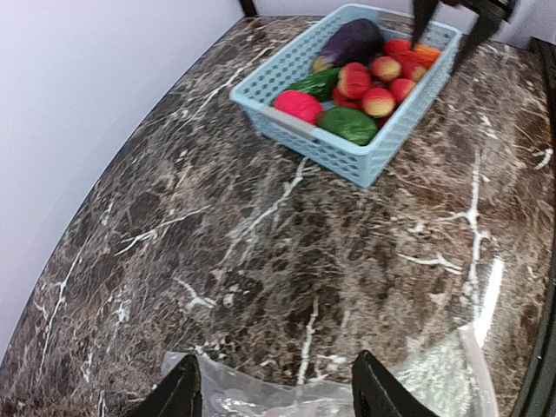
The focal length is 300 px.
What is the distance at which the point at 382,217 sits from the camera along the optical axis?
316 millimetres

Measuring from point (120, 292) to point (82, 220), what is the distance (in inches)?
7.62

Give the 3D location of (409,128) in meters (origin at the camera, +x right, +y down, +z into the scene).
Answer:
(0.175, -0.103, 0.340)

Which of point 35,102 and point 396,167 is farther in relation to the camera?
point 35,102

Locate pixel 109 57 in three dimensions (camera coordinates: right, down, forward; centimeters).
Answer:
(-31.2, -29.5, 46.9)

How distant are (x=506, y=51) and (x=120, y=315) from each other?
786 mm

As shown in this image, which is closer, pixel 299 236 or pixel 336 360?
pixel 336 360

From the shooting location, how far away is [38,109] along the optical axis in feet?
1.271

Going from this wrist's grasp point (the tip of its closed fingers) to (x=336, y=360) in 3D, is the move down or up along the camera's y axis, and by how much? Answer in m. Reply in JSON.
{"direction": "down", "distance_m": 0.092}

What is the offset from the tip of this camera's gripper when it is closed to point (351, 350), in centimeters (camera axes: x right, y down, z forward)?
(7.5, 8.2, 16.7)

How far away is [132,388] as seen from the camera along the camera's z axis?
0.296 metres

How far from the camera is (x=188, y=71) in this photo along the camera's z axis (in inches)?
23.73

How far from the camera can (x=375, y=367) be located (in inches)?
2.93

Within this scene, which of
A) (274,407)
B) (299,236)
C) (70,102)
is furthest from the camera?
(70,102)

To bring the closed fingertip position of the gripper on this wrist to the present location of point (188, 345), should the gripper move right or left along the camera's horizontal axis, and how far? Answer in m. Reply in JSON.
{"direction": "left", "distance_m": 0.096}

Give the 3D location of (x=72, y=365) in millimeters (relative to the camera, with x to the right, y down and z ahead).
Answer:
(-293, 230, 332)

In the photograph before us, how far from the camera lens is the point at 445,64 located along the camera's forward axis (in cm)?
32.2

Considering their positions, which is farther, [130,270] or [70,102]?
[70,102]

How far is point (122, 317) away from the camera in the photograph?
1.143 feet

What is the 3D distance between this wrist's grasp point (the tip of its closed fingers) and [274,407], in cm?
20.7

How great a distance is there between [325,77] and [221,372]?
403 millimetres

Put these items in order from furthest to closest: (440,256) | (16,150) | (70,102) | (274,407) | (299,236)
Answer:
(70,102)
(16,150)
(299,236)
(440,256)
(274,407)

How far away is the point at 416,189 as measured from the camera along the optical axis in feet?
1.047

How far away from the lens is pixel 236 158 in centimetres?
42.2

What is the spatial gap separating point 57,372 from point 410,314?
0.497 m

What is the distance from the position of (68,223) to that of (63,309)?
0.189 metres

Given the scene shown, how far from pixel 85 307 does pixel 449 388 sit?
0.477 m
